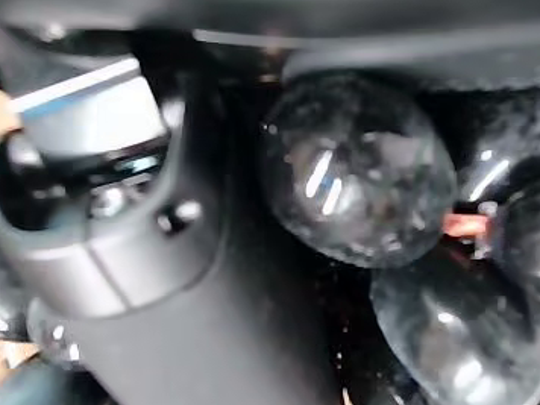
If I'm looking through this camera, how far away is the surface at (x=211, y=332)? -> approximately 6.3cm
How far is the surface at (x=155, y=32) to the surface at (x=58, y=367)? -> approximately 5.9cm
Estimate depth: the surface at (x=484, y=108). -> approximately 6.9cm
